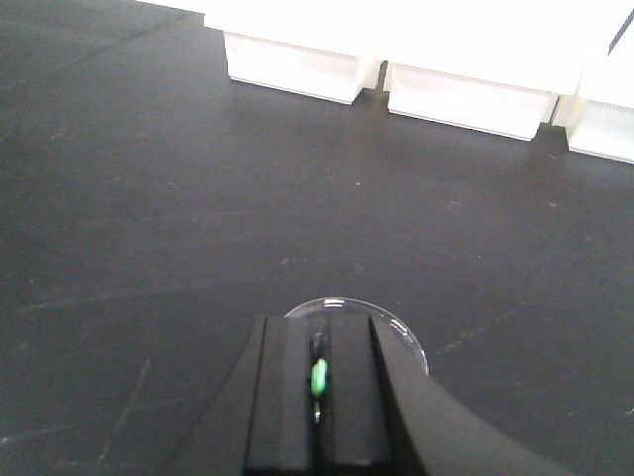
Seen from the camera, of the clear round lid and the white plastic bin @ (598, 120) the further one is the white plastic bin.
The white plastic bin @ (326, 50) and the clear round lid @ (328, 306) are 24.9 centimetres apart.
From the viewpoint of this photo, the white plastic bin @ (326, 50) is 41.5 centimetres away.
